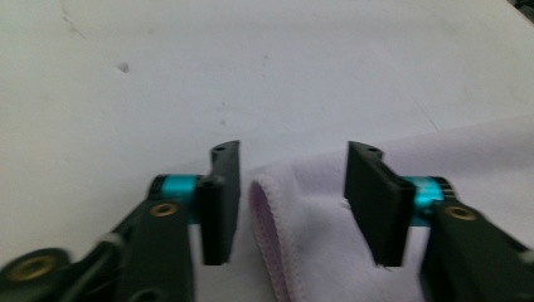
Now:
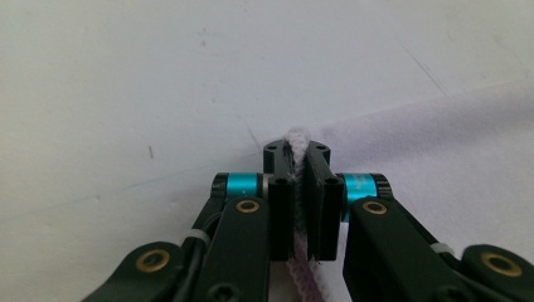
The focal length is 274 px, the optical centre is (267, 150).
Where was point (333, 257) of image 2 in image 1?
on the gripper
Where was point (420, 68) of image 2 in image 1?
[436, 131]
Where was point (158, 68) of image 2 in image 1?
[176, 155]
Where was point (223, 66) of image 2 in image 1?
[242, 146]
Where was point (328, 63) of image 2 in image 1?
[346, 134]
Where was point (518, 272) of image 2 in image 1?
on the gripper
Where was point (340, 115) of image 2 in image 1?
hidden
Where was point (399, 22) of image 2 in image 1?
[415, 75]
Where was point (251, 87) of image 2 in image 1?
[270, 171]
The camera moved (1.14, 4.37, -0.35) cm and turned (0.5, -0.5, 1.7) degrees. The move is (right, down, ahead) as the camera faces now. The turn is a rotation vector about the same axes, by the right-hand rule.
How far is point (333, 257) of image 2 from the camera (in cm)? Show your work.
Same point in image 1: it moves with the camera, so can't triangulate
Estimated depth ≈ 8.2 cm
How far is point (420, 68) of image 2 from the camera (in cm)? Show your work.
Same point in image 1: (436, 131)
Lens distortion: small
Without the rotation = (436, 131) rotated by (-0.5, 0.5, -1.7) degrees = (439, 128)
Shift in y = 128 − 68 = 60 px
Pixels from centre = 128 − 150 = -22 px
Depth = (focal length × move down − pixels from centre × move ahead) / shift = (274 × 4.37 − (-22) × (-0.35)) / 60 = (1197.38 − 7.7) / 60 = 1189.68 / 60 = 19.8 cm
